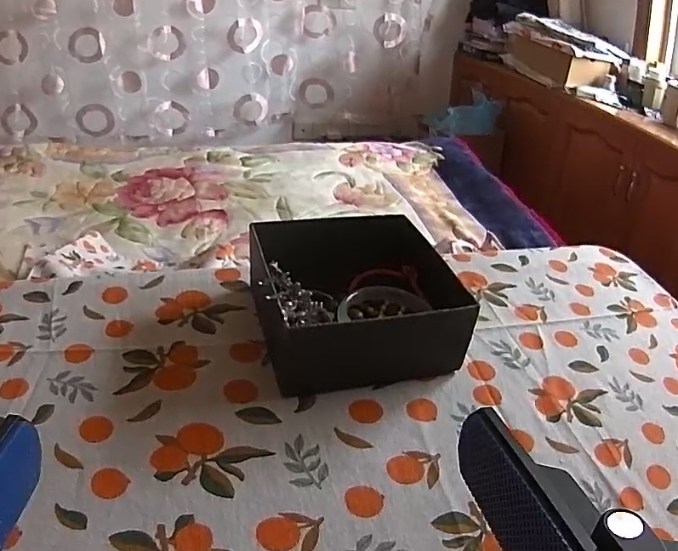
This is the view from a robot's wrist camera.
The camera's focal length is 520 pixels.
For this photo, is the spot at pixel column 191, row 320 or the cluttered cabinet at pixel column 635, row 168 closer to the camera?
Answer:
The spot at pixel column 191, row 320
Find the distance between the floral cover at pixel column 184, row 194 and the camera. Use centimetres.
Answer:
116.8cm
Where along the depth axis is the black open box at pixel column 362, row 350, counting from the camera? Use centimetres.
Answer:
31.3cm
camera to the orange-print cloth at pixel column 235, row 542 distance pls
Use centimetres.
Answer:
23.1cm
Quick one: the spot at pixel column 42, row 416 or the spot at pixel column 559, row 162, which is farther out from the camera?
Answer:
The spot at pixel column 559, row 162
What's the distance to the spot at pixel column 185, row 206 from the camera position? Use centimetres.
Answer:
112.7cm
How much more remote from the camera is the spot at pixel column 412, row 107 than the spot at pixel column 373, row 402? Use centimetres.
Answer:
197.0cm
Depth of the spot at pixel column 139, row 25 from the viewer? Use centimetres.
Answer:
178.5cm
